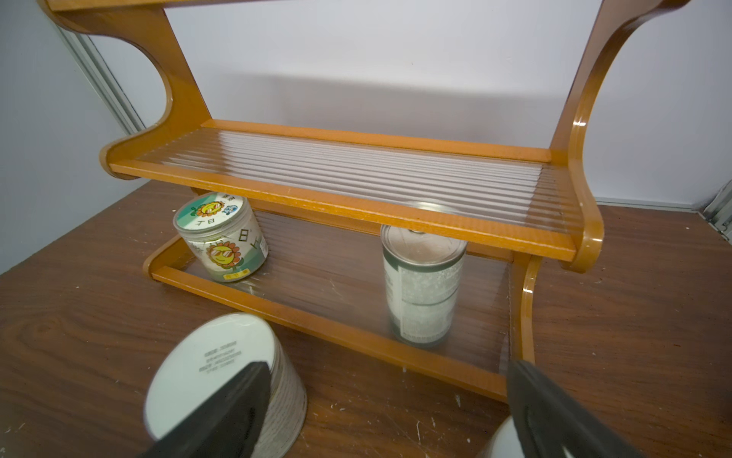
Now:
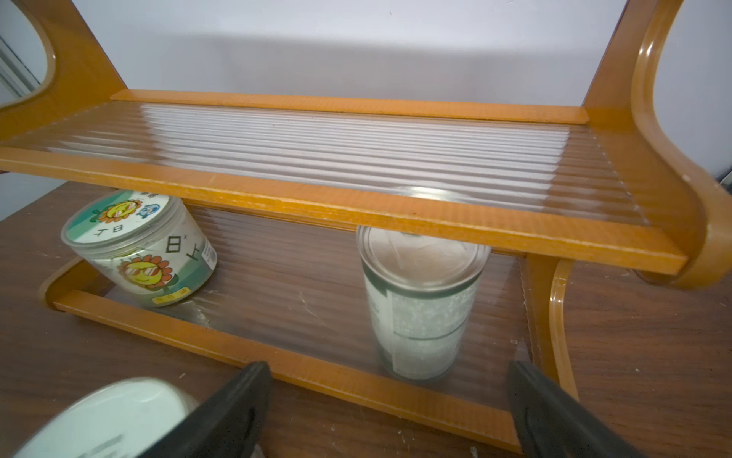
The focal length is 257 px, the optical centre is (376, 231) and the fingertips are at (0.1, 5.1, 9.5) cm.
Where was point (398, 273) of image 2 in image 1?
[406, 255]
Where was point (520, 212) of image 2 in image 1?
[485, 220]
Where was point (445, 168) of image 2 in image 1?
[443, 190]
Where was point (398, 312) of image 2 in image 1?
[405, 282]
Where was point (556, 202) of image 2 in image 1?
[511, 216]
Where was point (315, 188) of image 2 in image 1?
[355, 199]
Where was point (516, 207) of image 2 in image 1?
[486, 218]
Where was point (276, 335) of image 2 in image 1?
[312, 309]
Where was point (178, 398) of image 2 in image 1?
[267, 326]
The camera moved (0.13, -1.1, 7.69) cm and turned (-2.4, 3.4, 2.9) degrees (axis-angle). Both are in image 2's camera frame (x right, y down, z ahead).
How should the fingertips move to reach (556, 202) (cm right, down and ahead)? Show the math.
Match in image 1: (511, 216)
Lens distortion: small
Corrected for the turn = (511, 216) rotated by (2.4, -3.4, -2.9) degrees = (491, 199)
Parallax in x = 491 - 556 = -65 px
Pixels from centre = 491 - 376 = 115 px
Depth = (focal length × move right - pixels from centre × move ahead) / parallax = (257 × 0.13 - 115 × 7.69) / (-65) = (33.41 - 884.35) / (-65) = -850.94 / (-65) = 13.1 cm
Right of the camera = (x - centre x) × depth / focal length = (556 - 376) × 13.1 / 257 = 9.2 cm
Down from the camera = (y - centre y) × depth / focal length = (202 - 231) × 13.1 / 257 = -1.5 cm
Offset = (right, down, depth) - fingertips = (9.2, -1.5, 13.1) - (0.1, 5.1, 9.5) = (9.1, -6.6, 3.6) cm
Would the fingertips close on that exact spot? no
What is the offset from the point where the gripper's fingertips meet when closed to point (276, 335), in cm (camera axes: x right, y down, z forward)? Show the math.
Match in image 1: (312, 309)
Lens distortion: small
Corrected for the turn = (312, 309) rotated by (2.4, -3.4, -2.9) degrees = (300, 302)
Parallax in y = 302 - 335 = -33 px
Pixels from centre = 302 - 231 = 71 px
Depth = (focal length × move down - pixels from centre × move ahead) / parallax = (257 × (-1.1) - 71 × 7.69) / (-33) = (-282.7 - 545.99) / (-33) = -828.69 / (-33) = 25.1 cm
Right of the camera ≈ -9.9 cm
Down from the camera ≈ 9.6 cm
Offset = (right, down, depth) - fingertips = (-9.9, 9.6, 25.1) - (0.1, 5.1, 9.5) = (-10.0, 4.5, 15.6) cm
Would the fingertips close on that exact spot? no
